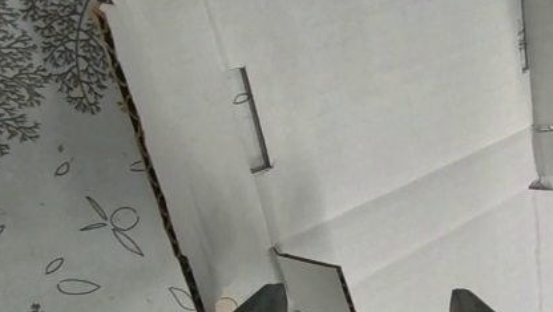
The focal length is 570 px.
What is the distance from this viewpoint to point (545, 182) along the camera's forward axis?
243 millimetres

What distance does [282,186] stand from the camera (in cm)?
17.9

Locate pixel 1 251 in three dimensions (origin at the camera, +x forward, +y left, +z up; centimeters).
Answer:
(14.6, 6.4, -2.3)

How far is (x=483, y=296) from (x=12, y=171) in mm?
181

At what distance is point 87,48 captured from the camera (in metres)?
0.150

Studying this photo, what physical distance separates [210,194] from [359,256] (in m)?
0.060

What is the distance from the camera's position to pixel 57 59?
0.147m

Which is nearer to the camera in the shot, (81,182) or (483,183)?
(81,182)

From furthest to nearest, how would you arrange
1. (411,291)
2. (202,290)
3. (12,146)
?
(411,291)
(202,290)
(12,146)

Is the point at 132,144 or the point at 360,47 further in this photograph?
the point at 360,47

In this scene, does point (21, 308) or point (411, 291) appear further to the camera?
point (411, 291)

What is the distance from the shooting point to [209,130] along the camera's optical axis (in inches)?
6.54

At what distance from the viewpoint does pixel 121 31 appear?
0.152m

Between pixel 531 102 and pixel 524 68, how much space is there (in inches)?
0.60

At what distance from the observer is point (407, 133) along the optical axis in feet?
0.655

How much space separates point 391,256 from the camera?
0.668 ft

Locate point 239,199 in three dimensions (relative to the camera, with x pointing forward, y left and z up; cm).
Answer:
(17.3, 1.0, -1.3)

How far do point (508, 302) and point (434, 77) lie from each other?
11.2cm

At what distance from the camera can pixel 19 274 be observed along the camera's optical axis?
148mm

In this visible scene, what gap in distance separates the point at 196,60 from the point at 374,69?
60mm

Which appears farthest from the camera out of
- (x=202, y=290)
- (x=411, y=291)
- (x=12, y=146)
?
(x=411, y=291)

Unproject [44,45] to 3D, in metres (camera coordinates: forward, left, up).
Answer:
(0.146, 0.052, 0.024)
